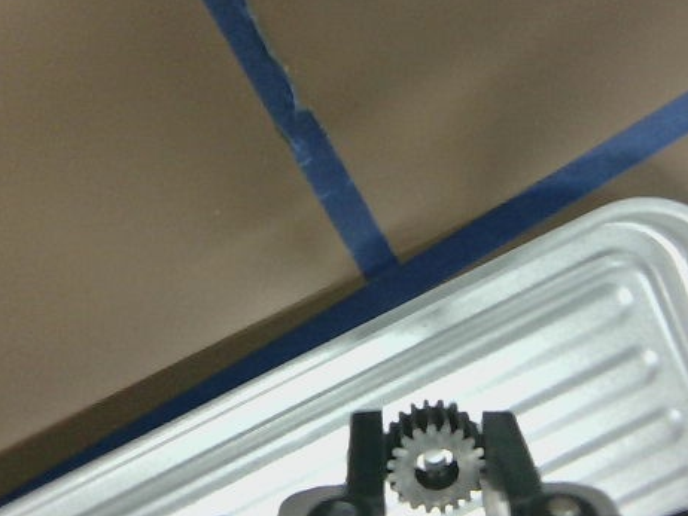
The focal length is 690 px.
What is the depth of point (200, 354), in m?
0.183
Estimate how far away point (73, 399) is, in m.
0.182
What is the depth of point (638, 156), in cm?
18.6
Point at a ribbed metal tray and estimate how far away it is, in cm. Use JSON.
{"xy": [614, 330], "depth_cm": 19.1}
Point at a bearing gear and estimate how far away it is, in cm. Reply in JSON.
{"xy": [435, 454], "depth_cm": 14.1}
